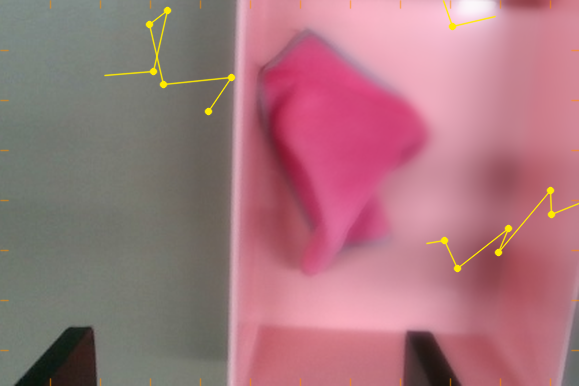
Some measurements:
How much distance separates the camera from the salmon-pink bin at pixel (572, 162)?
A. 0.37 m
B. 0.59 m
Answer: A
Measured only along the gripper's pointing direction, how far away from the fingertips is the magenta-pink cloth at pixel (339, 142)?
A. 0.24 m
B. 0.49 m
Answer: A
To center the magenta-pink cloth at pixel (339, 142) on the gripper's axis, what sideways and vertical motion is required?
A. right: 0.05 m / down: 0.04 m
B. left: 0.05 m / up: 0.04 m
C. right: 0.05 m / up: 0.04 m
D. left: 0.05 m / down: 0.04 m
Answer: C
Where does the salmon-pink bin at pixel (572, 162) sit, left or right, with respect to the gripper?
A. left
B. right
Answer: B
